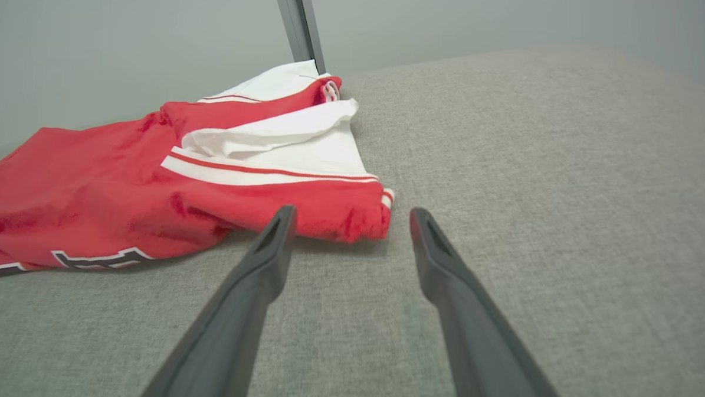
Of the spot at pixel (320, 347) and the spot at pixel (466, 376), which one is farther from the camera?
The spot at pixel (320, 347)
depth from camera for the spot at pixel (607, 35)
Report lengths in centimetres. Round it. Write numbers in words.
Fifty-six centimetres
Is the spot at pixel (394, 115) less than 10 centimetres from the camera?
Nope
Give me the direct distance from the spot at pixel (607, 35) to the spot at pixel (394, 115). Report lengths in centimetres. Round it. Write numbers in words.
Sixty-four centimetres
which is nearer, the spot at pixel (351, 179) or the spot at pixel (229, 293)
The spot at pixel (229, 293)
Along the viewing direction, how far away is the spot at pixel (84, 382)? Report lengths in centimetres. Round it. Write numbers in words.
Thirteen centimetres
